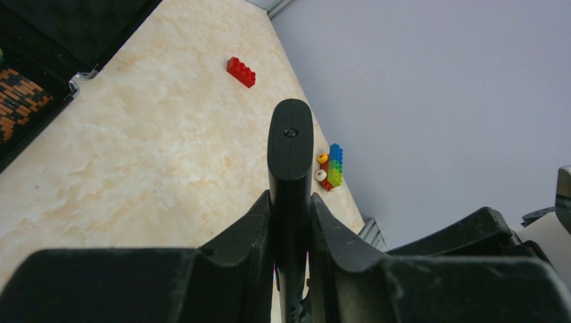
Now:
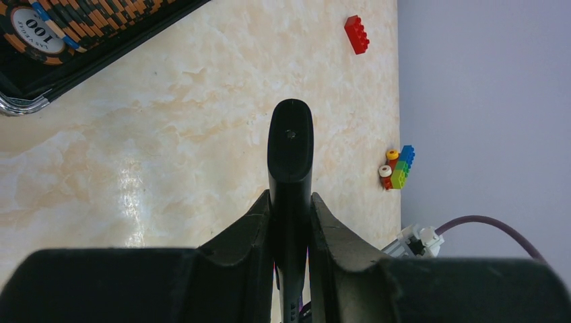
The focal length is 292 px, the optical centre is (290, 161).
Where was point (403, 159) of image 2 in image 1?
[333, 157]
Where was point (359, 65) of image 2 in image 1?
[255, 96]
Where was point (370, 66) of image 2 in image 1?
[267, 92]
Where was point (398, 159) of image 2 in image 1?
[329, 159]
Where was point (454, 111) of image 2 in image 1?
[360, 99]
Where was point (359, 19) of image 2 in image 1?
[236, 59]
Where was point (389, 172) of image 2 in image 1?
[324, 175]
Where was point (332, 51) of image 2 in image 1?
[222, 95]
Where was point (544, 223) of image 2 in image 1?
[468, 161]
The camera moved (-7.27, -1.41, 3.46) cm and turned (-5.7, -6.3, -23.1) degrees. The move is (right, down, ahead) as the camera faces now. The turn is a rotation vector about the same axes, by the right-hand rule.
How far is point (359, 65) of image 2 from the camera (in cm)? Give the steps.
In image 1: (255, 96)
Lens distortion: small
With the camera's turn undone = (255, 96) rotated by (5.7, 6.3, 23.1) degrees = (321, 63)
Disparity in x = 321 − 359 = -38 px
Pixels from centre = 321 − 290 = 31 px
Depth = (focal length × move right − pixels from centre × move ahead) / disparity = (292 × (-7.27) − 31 × 3.46) / (-38) = (-2122.84 − 107.26) / (-38) = -2230.1 / (-38) = 58.7 cm
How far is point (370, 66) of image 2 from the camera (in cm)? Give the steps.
In image 1: (267, 92)
Lens distortion: small
With the camera's turn undone = (267, 92) rotated by (5.7, 6.3, 23.1) degrees = (334, 64)
Disparity in x = 334 − 370 = -36 px
Pixels from centre = 334 − 290 = 44 px
Depth = (focal length × move right − pixels from centre × move ahead) / disparity = (292 × (-7.27) − 44 × 3.46) / (-36) = (-2122.84 − 152.24) / (-36) = -2275.08 / (-36) = 63.2 cm
